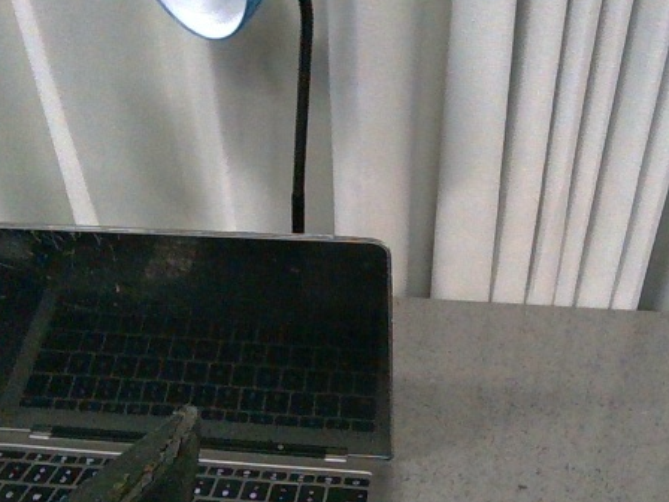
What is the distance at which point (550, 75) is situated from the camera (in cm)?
48.7

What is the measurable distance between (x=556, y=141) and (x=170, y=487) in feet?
1.64

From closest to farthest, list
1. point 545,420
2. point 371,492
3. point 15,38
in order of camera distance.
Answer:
point 371,492, point 545,420, point 15,38

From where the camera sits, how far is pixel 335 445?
0.41m

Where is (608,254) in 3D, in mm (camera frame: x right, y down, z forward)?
(270, 3, 565)

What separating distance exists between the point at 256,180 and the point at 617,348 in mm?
382

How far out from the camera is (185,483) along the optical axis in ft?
0.30

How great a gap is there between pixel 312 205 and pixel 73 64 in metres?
0.25

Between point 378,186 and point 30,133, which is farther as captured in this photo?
point 30,133

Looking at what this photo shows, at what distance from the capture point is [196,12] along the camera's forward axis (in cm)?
41.1

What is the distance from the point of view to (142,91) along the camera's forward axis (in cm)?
61.0

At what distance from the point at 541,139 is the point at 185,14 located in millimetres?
303

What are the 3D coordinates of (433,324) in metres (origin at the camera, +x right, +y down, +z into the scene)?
(0.098, 0.073, 0.578)

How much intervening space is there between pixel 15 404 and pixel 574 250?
0.49 metres

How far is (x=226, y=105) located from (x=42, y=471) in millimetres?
332

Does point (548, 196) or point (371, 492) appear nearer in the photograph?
point (371, 492)

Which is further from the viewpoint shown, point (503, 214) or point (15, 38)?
point (15, 38)

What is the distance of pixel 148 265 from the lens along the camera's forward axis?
307mm

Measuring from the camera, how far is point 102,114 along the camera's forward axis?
59.7cm

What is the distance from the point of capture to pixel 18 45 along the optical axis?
2.041 ft

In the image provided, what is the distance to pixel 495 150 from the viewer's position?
52.6cm

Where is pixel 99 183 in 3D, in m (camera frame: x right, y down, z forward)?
(-0.233, -0.067, 0.621)

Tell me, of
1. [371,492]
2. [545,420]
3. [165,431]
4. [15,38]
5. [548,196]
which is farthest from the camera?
[15,38]
